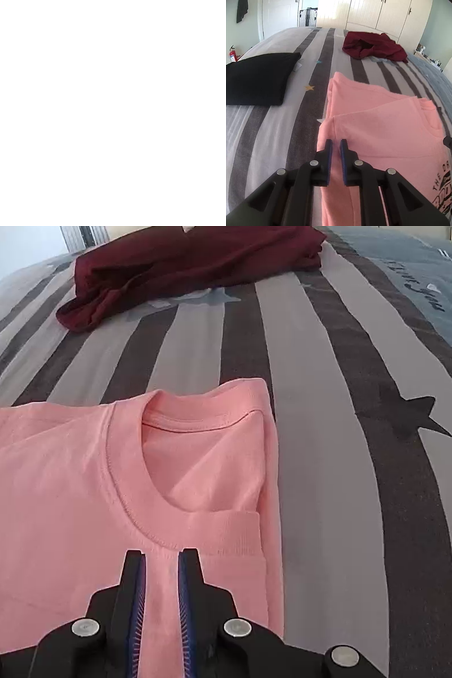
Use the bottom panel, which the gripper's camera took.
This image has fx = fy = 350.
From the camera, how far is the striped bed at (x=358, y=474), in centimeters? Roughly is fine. It's roughly 20 centimeters from the lens.
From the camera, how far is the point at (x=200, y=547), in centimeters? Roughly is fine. It's roughly 16 centimeters from the lens.
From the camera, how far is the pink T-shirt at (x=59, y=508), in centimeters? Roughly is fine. It's roughly 18 centimeters from the lens.
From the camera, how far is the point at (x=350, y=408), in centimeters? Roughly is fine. It's roughly 24 centimeters from the lens.
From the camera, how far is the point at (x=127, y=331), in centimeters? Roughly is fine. It's roughly 37 centimeters from the lens.
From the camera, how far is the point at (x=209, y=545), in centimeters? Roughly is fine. It's roughly 16 centimeters from the lens.
